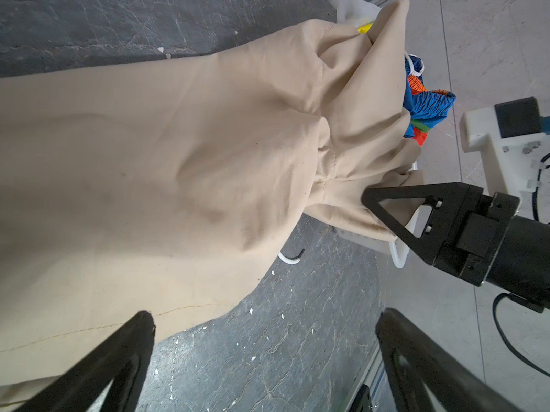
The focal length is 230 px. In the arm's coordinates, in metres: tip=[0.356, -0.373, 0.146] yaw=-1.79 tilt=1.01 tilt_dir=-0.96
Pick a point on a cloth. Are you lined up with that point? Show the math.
Cloth: pixel (131, 183)
Where the gripper would land, going straight down: (154, 296)
Offset right in the picture ≈ -0.023 m
Offset up in the picture ≈ 0.074 m
Picture right, in the arm's axes = (cos(yaw), sin(yaw)) = (cos(-1.79), sin(-1.79)) = (-0.217, -0.976)
Picture up, in the arm's axes = (-sin(yaw), cos(yaw)) = (0.976, -0.217)
Move = offset right × picture right + offset up × picture up = -0.023 × (-0.217, -0.976) + 0.074 × (0.976, -0.217) = (0.077, 0.006) m
Target = tip + move = (0.356, -0.373) + (0.077, 0.006) = (0.433, -0.367) m
Distance to move = √(0.077² + 0.006²) = 0.077 m
Lined up (within 0.02 m)? 0.077 ≥ 0.02, so no
